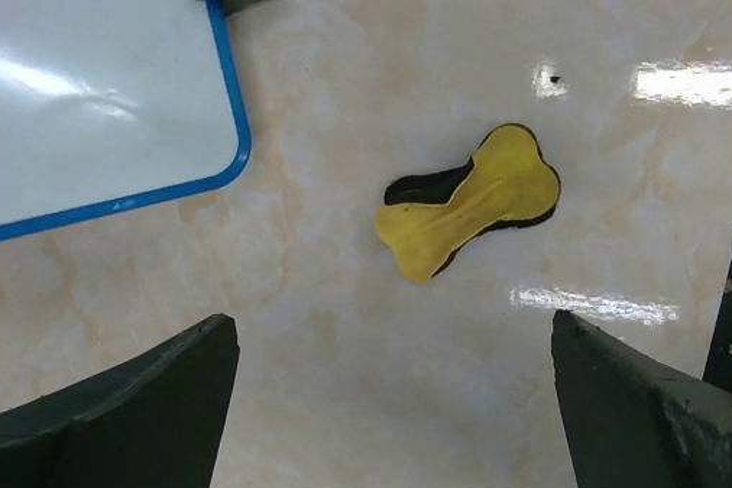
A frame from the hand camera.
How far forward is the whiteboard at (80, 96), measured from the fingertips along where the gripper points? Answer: Approx. 9.7 centimetres.
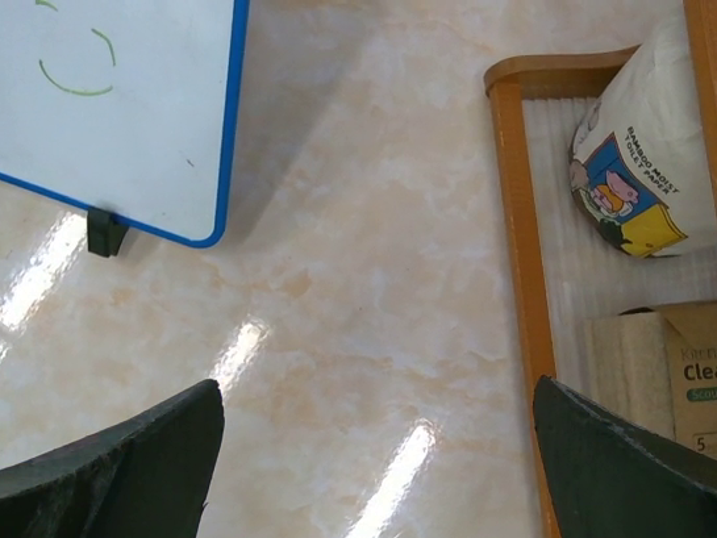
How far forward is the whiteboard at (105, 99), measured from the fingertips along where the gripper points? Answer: Approx. 17.4 centimetres.
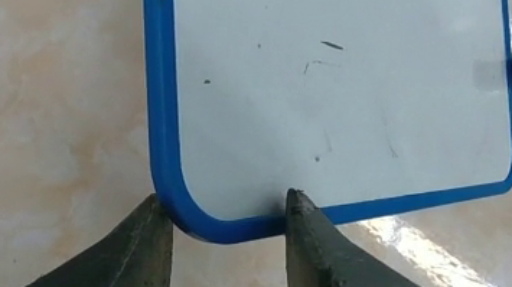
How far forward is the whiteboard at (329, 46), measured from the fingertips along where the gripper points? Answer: Approx. 4.5 centimetres.
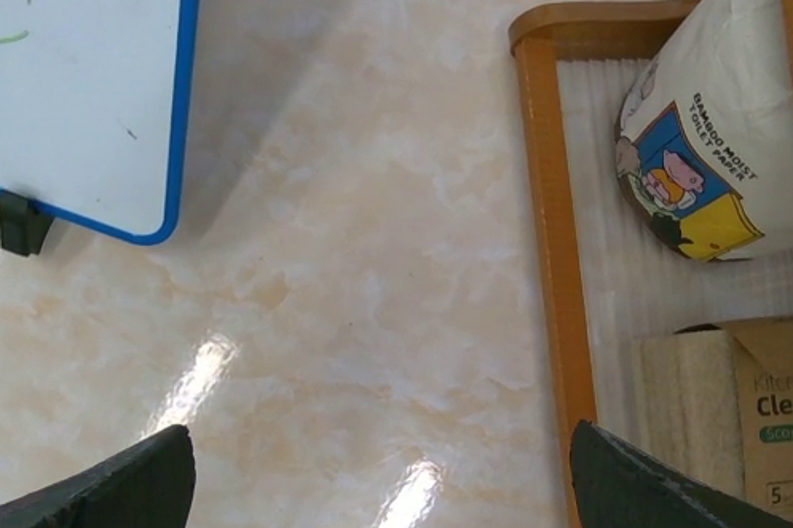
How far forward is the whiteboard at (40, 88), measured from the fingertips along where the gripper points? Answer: Approx. 16.4 centimetres.
